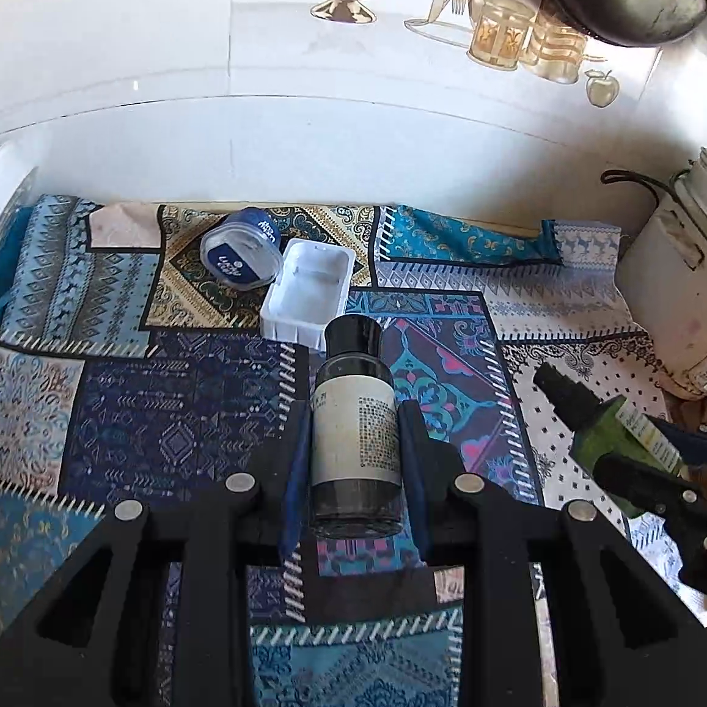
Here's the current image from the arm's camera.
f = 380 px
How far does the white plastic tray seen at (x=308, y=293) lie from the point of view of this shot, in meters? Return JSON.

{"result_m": 0.350}

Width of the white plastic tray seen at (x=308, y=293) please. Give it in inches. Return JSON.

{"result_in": 2.8}

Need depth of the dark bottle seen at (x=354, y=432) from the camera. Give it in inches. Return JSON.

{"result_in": 4.0}

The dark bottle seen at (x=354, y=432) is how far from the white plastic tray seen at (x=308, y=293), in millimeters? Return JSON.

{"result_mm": 258}

